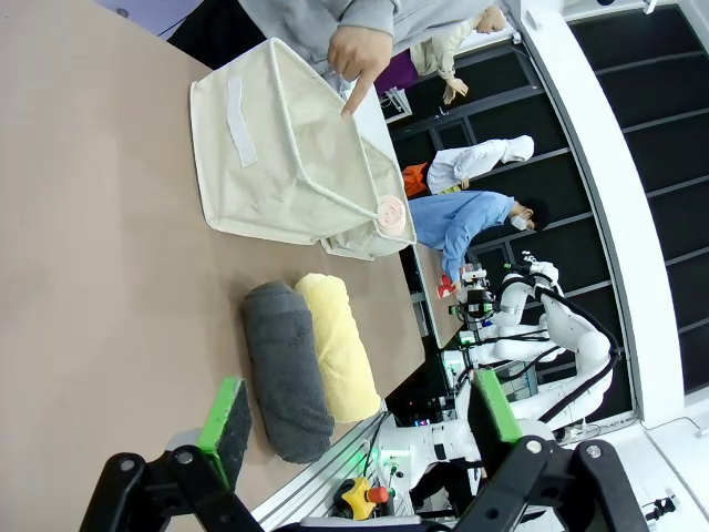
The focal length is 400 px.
Between the surface at (293, 204) and the surface at (599, 41), which is nearer the lens? -> The closer one is the surface at (293, 204).
Give the depth of the surface at (594, 274) relative to the camera. -> It's 370.3 cm away.
Does the camera see the surface at (139, 432) at a greater distance than the surface at (646, 350)? True or false? -> False.
Need depth of the surface at (307, 238) from the camera. -> The camera is 64.9 cm from the surface at (307, 238).
From the viewpoint of this shot, is the surface at (47, 98) under 55 cm away? True or false? -> True.
